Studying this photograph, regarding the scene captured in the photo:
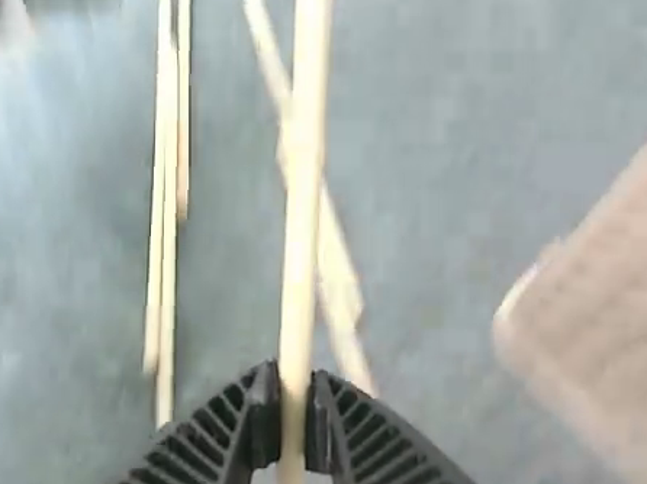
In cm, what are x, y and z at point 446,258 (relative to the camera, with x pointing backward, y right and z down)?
(-33.2, 6.2, 0.8)

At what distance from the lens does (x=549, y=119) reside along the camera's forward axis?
0.387 meters

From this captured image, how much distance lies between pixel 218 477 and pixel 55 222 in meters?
0.258

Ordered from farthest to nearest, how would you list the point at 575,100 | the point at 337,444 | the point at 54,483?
1. the point at 575,100
2. the point at 54,483
3. the point at 337,444

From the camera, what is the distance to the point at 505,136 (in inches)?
14.89

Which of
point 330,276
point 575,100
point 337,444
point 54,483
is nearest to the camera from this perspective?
point 337,444

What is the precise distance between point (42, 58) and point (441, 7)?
0.241 meters

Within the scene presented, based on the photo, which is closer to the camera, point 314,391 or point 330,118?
point 314,391

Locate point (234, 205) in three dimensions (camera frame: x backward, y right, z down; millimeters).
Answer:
(-339, -46, -19)

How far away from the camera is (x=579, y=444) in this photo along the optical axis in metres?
0.289

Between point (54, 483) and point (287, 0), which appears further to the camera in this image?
point (287, 0)

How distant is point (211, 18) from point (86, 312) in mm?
200

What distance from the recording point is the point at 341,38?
0.405m

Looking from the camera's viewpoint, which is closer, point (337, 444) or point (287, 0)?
point (337, 444)

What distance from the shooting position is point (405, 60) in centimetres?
40.2

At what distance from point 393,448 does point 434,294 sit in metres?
0.219

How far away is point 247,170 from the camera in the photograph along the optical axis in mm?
351

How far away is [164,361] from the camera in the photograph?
0.292 metres

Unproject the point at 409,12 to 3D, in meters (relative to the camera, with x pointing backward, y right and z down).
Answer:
(-0.420, 0.054, -0.143)

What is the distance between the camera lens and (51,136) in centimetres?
35.3

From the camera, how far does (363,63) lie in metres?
0.398

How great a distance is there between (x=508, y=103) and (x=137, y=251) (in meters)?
0.228

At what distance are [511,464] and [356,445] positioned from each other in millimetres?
198
